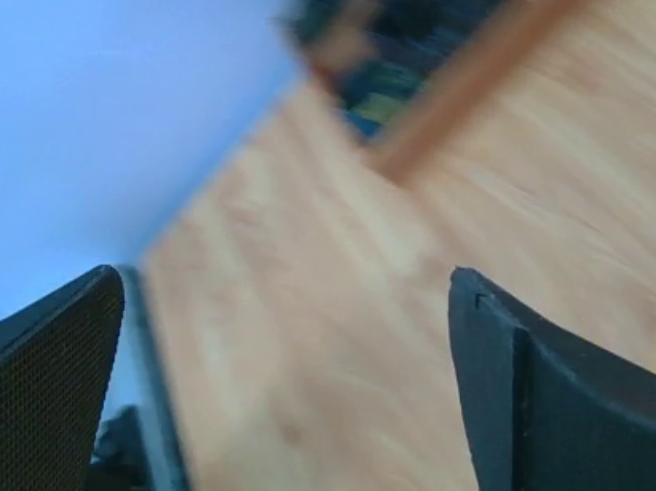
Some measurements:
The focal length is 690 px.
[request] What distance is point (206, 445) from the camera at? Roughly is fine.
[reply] 0.61 meters
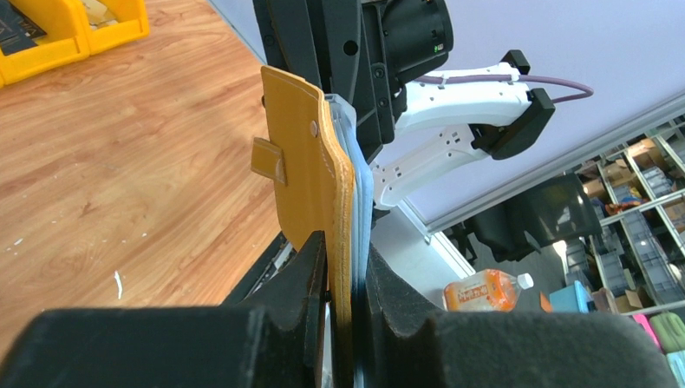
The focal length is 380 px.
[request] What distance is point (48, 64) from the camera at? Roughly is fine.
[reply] 0.48 meters
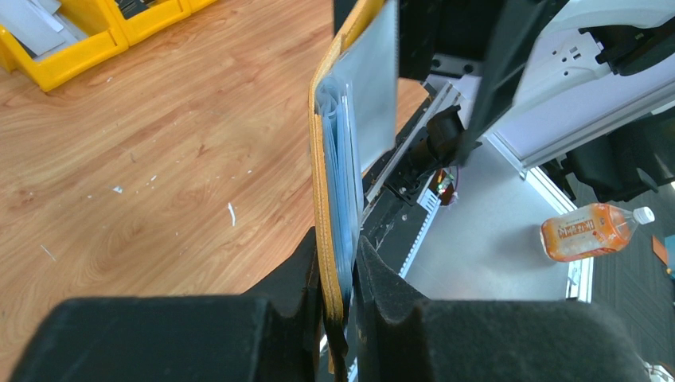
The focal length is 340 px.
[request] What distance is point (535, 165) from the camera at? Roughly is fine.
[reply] 0.87 meters
